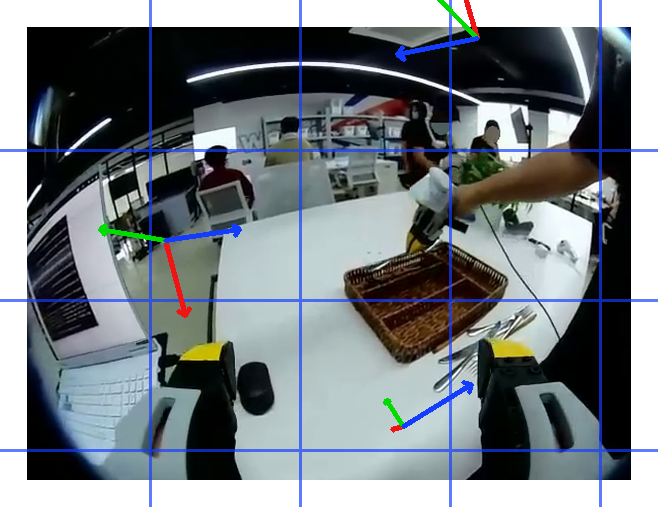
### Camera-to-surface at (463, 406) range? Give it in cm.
Roughly 22.6 cm

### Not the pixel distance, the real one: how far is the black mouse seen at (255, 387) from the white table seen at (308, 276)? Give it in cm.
Roughly 34.6 cm

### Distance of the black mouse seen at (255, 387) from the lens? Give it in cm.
Roughly 29.0 cm

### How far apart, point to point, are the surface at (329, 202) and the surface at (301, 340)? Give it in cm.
Roughly 97.0 cm

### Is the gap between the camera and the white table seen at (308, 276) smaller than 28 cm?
No

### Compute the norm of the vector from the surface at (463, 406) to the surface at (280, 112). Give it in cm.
Roughly 591.9 cm

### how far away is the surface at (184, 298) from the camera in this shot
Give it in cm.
Roughly 190.2 cm

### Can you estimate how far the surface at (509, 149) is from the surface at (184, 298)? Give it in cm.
Roughly 670.6 cm

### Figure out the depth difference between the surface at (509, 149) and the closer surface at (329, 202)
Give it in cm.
Roughly 215.3 cm

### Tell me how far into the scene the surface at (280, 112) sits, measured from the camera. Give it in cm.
Roughly 455.2 cm

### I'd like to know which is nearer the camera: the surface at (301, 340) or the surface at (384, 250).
The surface at (301, 340)

